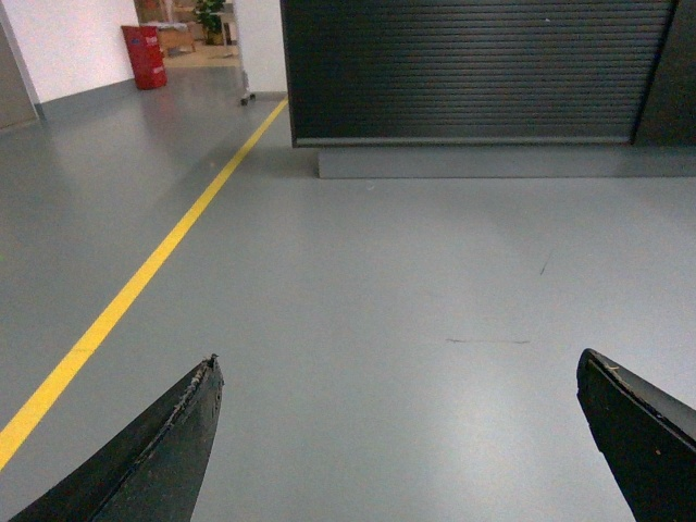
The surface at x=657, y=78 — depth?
154.8 centimetres.
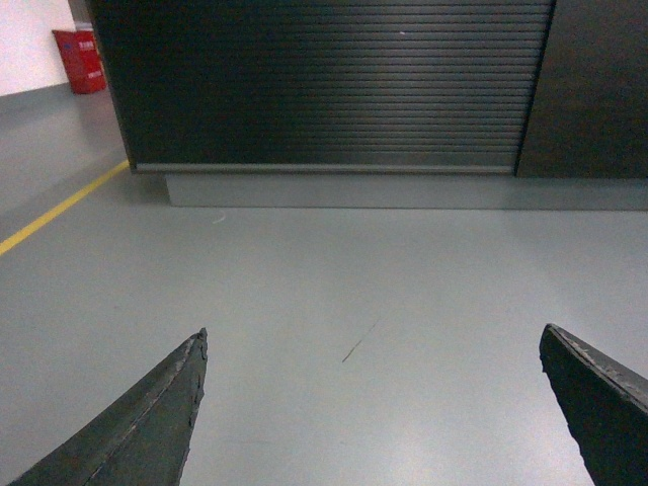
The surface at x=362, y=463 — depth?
66.9 centimetres.
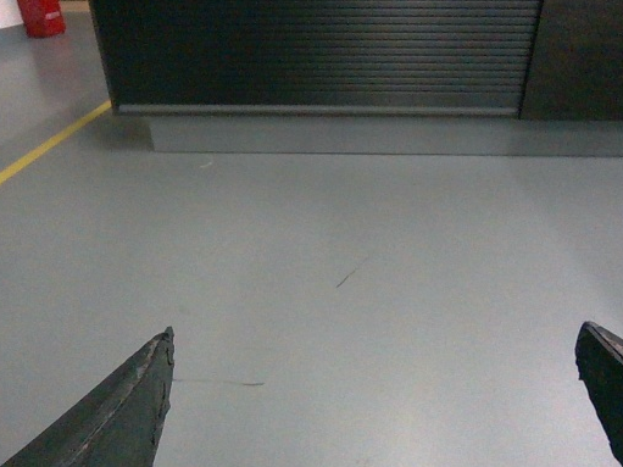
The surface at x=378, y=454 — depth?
71.3 centimetres.
